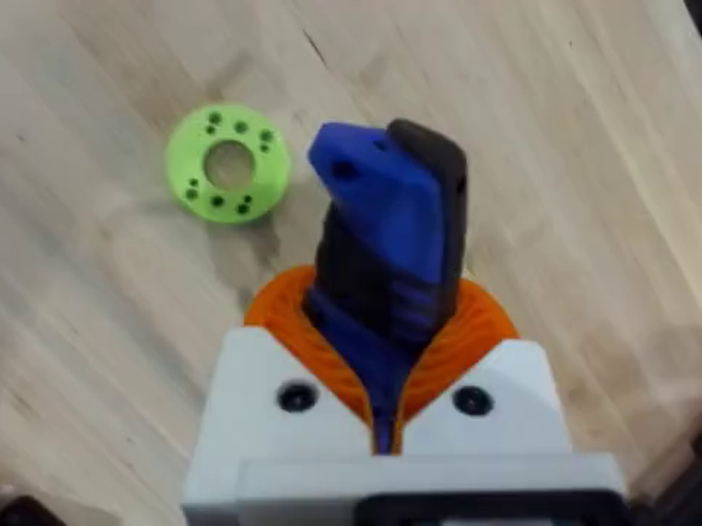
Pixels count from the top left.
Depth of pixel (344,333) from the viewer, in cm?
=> Around 17.3 cm.
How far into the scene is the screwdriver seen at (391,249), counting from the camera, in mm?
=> Around 158 mm.
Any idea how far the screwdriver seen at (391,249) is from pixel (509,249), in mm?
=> Around 345 mm.
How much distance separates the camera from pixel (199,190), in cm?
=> Around 38.9 cm.
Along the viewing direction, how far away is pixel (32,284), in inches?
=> Around 15.5 in.
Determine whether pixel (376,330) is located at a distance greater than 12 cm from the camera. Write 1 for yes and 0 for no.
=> 1
